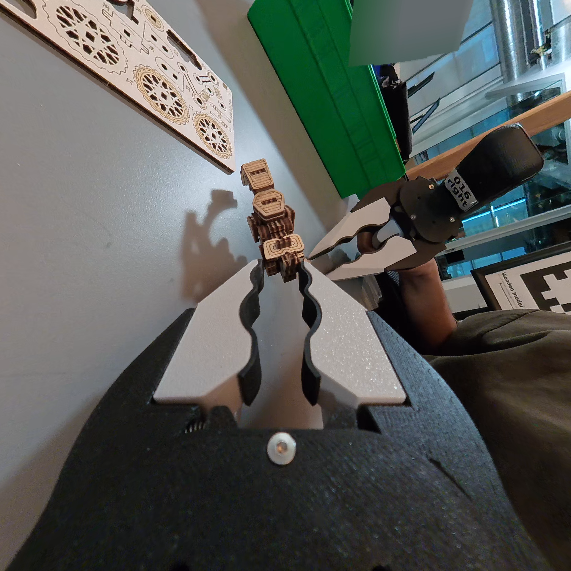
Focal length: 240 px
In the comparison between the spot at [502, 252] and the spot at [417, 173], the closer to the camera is the spot at [417, 173].
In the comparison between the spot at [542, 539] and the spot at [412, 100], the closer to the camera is the spot at [542, 539].
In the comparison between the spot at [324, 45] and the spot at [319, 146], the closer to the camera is the spot at [324, 45].
